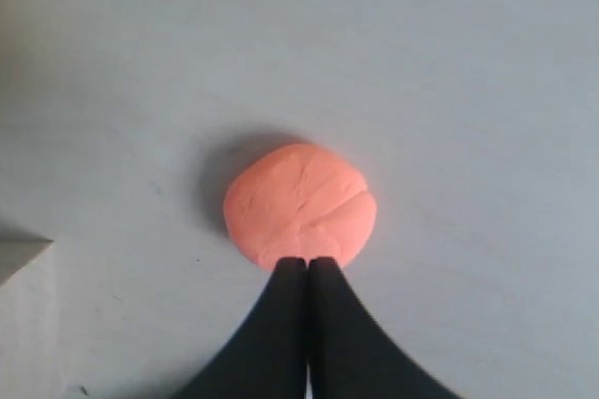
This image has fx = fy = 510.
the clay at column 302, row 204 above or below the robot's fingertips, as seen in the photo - above
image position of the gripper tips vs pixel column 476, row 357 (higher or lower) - higher
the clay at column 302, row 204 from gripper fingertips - 5 centimetres
